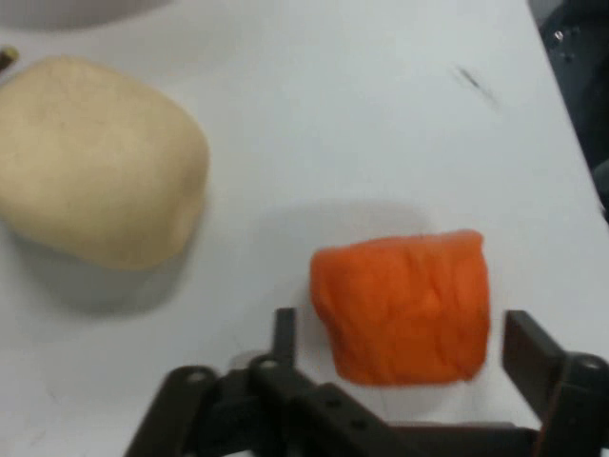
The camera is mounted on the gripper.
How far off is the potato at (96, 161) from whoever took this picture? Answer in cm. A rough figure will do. approximately 19 centimeters
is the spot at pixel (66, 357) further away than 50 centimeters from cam no
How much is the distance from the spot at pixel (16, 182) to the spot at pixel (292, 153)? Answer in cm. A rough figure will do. approximately 11 centimeters
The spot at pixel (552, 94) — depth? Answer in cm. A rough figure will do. approximately 25 centimeters
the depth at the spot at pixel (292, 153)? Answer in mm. approximately 247 millimeters
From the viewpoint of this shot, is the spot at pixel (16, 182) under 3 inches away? no
